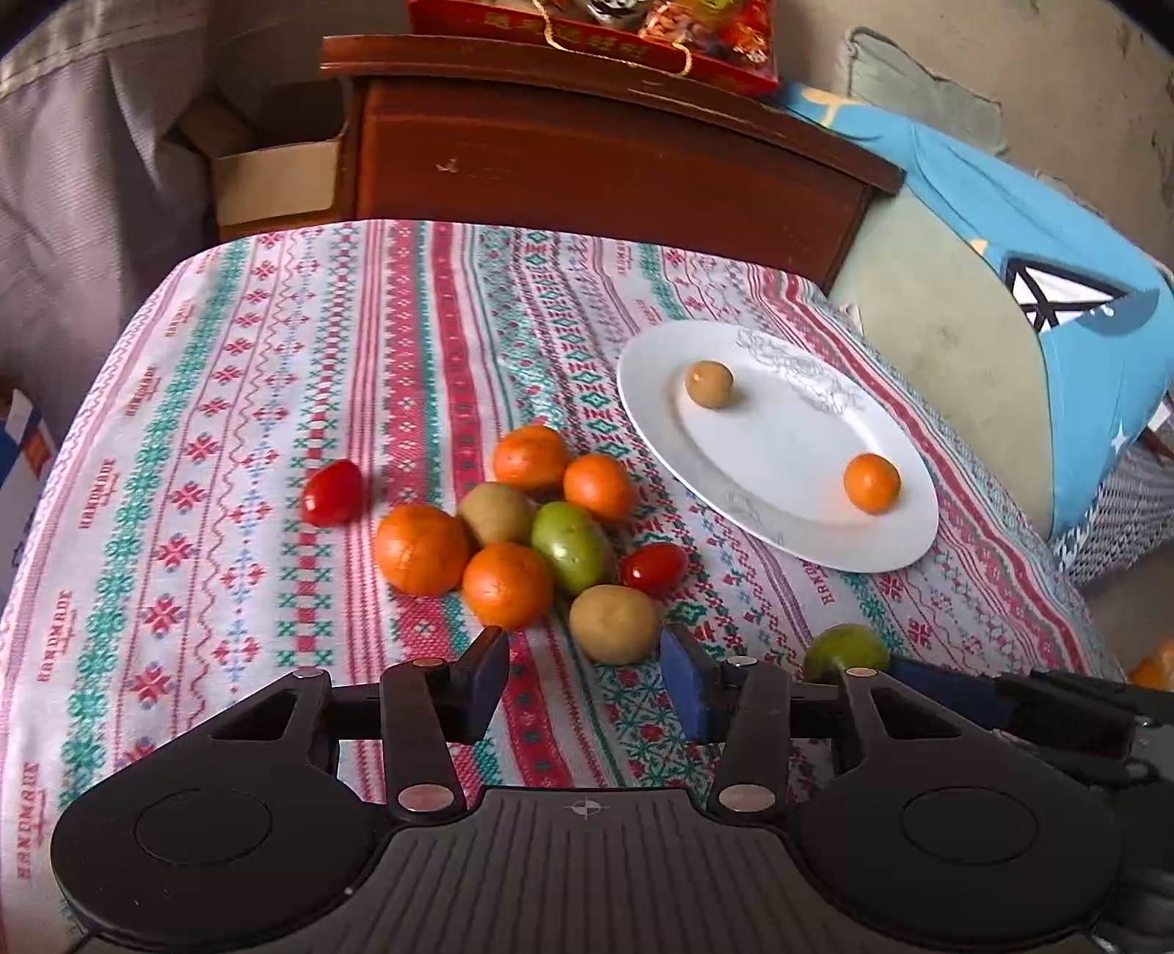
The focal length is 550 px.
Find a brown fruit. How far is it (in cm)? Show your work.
Location: (615, 624)
Endpoints: (611, 666), (619, 585)
Size in the image = √((619 − 611)² + (666 − 585)²) = 81 px
Physical size ≈ 2.7 cm
Distance = focal length × physical size ÷ size in the image = 550 × 2.7 ÷ 81 = 18.3 cm
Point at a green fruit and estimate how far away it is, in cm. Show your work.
Location: (571, 547)
Endpoints: (549, 562), (601, 527)
Size in the image = √((601 − 549)² + (562 − 527)²) = 63 px
Physical size ≈ 2.3 cm
Distance = focal length × physical size ÷ size in the image = 550 × 2.3 ÷ 63 = 20.1 cm
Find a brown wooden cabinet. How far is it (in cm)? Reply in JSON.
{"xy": [588, 161], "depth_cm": 34.8}
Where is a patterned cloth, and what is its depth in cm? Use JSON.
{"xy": [221, 410], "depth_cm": 21.6}
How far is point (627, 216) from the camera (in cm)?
39.1
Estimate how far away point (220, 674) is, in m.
0.143
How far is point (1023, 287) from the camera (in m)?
0.298
